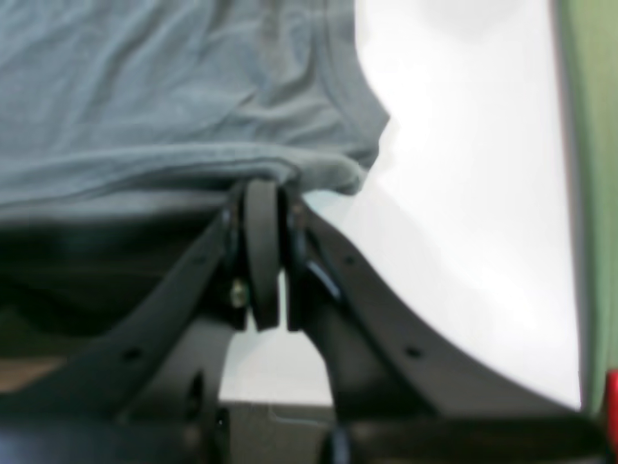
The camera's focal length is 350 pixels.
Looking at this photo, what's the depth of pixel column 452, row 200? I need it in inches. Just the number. 9.0
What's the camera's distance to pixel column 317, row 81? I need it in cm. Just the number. 21.5
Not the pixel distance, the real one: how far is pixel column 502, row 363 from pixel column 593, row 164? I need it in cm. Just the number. 13.2
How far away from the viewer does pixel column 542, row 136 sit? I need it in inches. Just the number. 9.2
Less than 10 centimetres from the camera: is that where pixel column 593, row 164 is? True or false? false
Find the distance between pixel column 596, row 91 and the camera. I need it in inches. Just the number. 9.2
